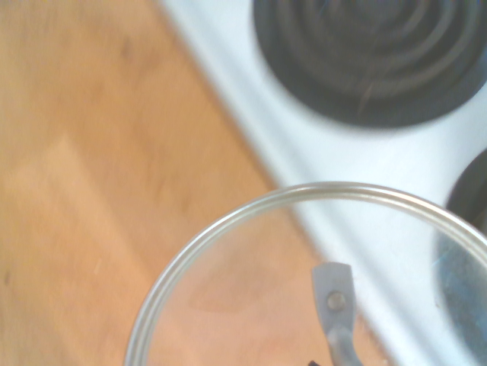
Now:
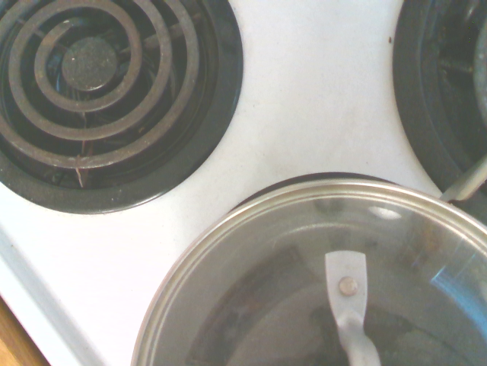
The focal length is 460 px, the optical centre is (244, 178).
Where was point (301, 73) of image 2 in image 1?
out of view
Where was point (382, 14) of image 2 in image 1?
out of view
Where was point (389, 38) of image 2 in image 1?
out of view
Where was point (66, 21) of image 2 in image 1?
out of view
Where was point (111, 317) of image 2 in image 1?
[375, 240]
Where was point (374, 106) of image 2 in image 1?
out of view
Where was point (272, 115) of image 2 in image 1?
out of view
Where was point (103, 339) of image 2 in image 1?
[368, 258]
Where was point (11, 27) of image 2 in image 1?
out of view
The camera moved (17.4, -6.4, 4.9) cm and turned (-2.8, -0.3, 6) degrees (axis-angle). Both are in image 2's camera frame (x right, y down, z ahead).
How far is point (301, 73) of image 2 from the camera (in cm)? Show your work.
Same point in image 1: out of view, so can't triangulate
Depth ≈ 28.7 cm
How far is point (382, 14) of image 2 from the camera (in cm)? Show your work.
Same point in image 1: out of view, so can't triangulate
Depth ≈ 28.9 cm
